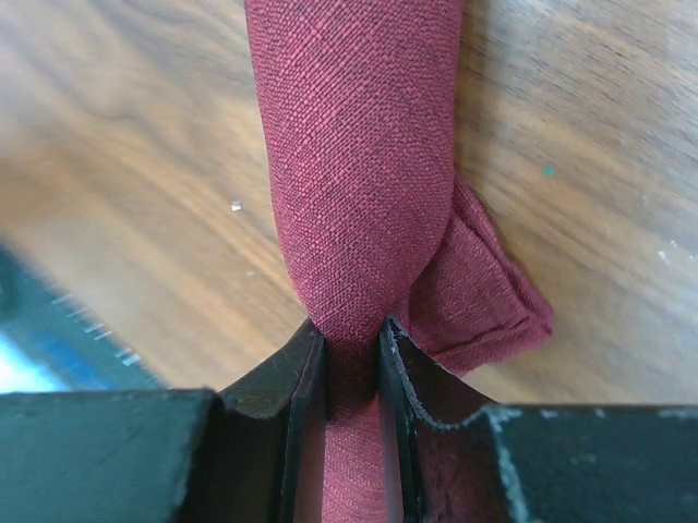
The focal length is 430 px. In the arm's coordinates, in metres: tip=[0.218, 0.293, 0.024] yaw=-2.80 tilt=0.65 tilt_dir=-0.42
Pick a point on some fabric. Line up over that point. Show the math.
Fabric: at (386, 233)
Where the gripper would land: (374, 300)
Gap right in the image ≈ 0.020 m
Gap up in the image ≈ 0.042 m
Image right, in the arm's axes = (cos(yaw), sin(yaw)) = (cos(-2.80), sin(-2.80)) = (-0.942, -0.335)
Image up, in the arm's axes = (-sin(yaw), cos(yaw)) = (0.335, -0.942)
Move = gap right * image right + gap up * image up = 0.020 * (-0.942, -0.335) + 0.042 * (0.335, -0.942) = (-0.005, -0.046) m
Goal = tip + move = (0.218, 0.293) + (-0.005, -0.046) = (0.213, 0.247) m
Length of the move = sqrt((-0.005)^2 + (-0.046)^2) = 0.046 m
Lined up already (within 0.02 m)? 0.046 >= 0.02, so no
